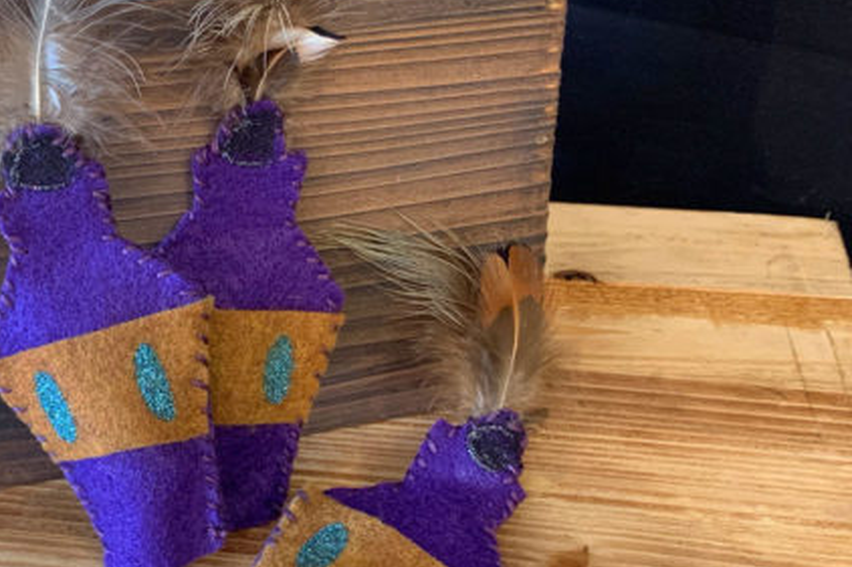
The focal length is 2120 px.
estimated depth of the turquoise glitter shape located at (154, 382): 47.7cm
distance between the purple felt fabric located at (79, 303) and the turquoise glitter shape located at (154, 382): 2.4cm
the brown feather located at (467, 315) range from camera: 51.5cm
